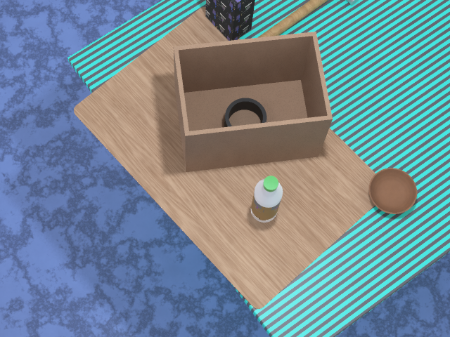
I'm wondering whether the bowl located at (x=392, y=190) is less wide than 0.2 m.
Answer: yes
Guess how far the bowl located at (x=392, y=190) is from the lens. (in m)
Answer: 2.05
